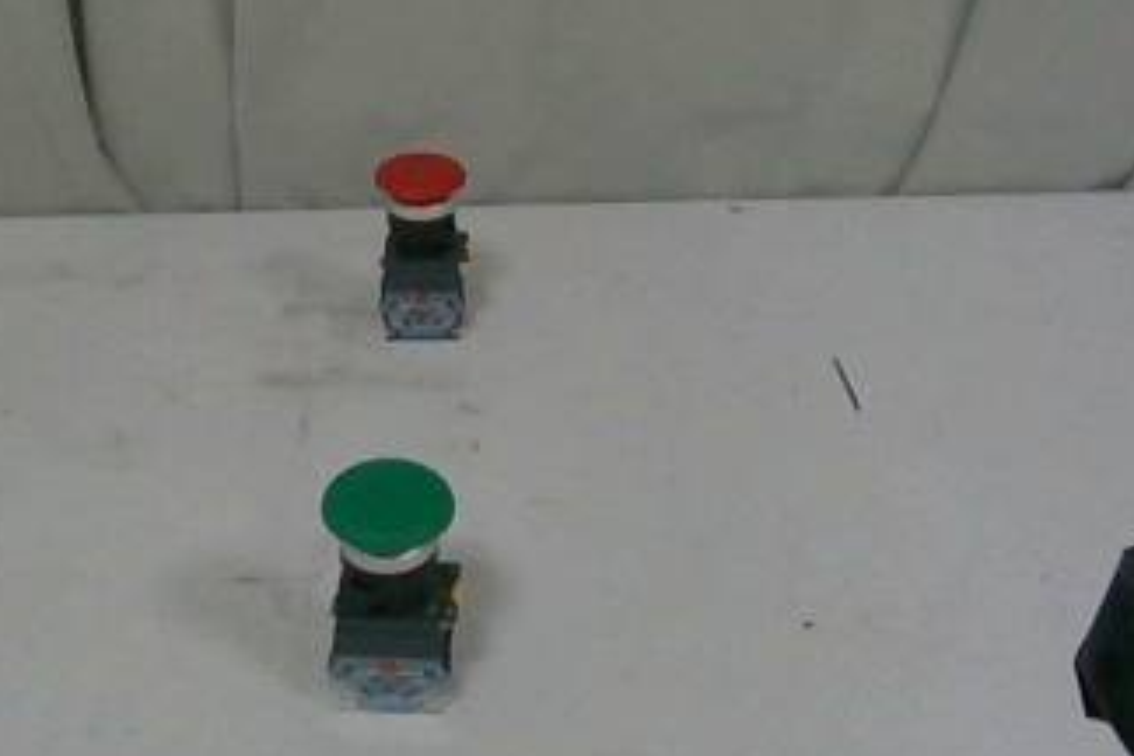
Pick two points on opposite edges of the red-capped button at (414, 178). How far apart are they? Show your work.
True size ~ 3.6 cm
Edges: (376, 178), (463, 178)
Apparent size = 463 - 376 = 87 px
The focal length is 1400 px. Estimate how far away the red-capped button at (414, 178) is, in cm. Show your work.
Distance = focal length * true size / apparent size = 1400 * 3.6 / 87 = 57.9 cm
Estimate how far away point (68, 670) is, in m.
0.448
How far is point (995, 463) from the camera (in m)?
0.522
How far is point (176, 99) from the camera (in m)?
0.665
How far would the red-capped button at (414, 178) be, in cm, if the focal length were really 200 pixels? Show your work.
Distance = focal length * true size / apparent size = 200 * 3.6 / 87 = 8.3 cm
